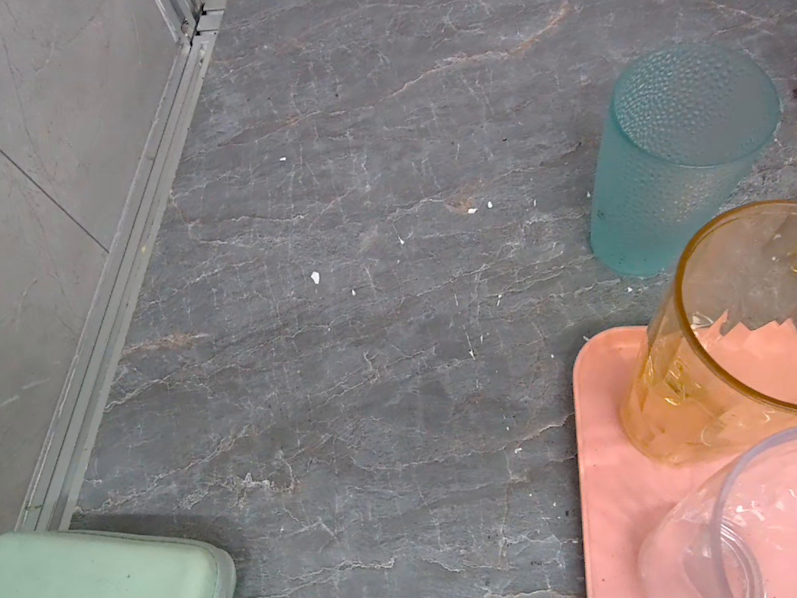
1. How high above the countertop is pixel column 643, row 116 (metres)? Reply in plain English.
It's 0.108 m up.
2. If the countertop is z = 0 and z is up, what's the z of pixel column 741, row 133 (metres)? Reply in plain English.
Its height is 0.110 m.
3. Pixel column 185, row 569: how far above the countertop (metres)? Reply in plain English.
Its height is 0.043 m.
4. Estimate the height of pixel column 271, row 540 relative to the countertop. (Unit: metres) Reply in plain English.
Its height is 0.000 m.
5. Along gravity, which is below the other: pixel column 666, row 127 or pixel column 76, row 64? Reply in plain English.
Pixel column 76, row 64 is lower.
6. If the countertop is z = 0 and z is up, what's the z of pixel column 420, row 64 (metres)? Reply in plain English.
It's 0.000 m up.
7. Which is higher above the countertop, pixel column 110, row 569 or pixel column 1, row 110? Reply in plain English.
Pixel column 1, row 110 is higher.
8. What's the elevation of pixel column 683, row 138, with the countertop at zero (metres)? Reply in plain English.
Its height is 0.108 m.
